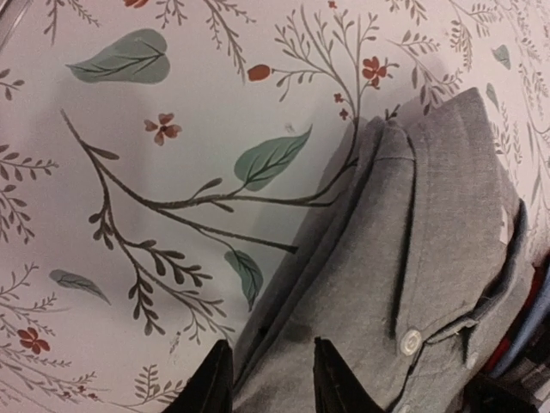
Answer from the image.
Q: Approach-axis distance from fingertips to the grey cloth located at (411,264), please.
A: Around 0.7 in forward.
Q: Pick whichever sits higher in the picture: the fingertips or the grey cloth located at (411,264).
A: The grey cloth located at (411,264) is higher in the picture.
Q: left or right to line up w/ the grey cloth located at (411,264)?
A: It's right for the grey cloth located at (411,264).
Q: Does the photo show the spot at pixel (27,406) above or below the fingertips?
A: In the photo, the spot at pixel (27,406) is below the fingertips.
